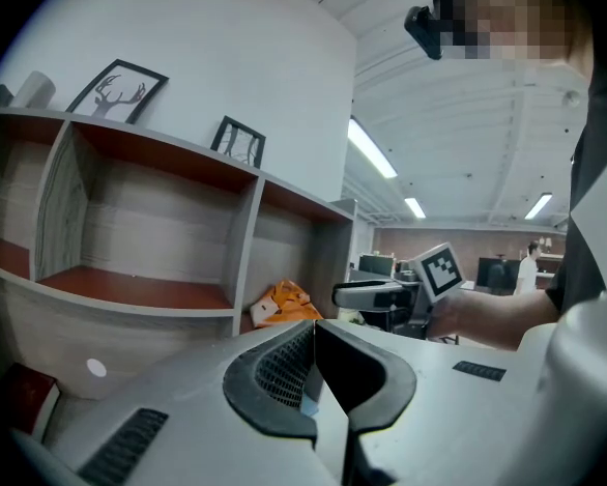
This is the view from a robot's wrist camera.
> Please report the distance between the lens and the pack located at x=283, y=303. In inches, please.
The distance between the lens and the pack located at x=283, y=303 is 11.9 in.
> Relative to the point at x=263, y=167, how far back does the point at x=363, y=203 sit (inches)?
Behind the point at x=263, y=167, at a greater camera distance, sits the point at x=363, y=203, by 141.4 in.
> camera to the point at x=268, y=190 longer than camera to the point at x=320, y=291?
no
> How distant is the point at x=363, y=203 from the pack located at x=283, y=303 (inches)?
The vector from the pack located at x=283, y=303 to the point at x=363, y=203 has a length of 164.1 in.
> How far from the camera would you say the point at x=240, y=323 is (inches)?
From where the picture was taken, the point at x=240, y=323 is about 11.3 in away.
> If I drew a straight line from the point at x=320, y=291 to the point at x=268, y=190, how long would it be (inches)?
The distance from the point at x=320, y=291 to the point at x=268, y=190 is 11.8 in.
